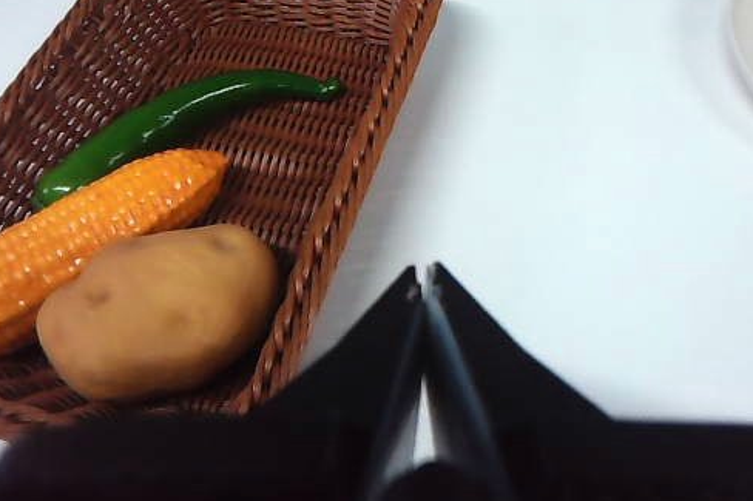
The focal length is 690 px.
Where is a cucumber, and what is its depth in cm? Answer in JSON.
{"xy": [175, 125], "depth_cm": 36.2}
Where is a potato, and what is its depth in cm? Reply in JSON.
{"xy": [159, 310], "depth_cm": 26.3}
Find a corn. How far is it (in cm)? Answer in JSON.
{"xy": [76, 241], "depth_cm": 29.7}
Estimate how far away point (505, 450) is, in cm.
6.9
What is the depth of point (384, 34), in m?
0.422
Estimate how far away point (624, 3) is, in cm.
45.0
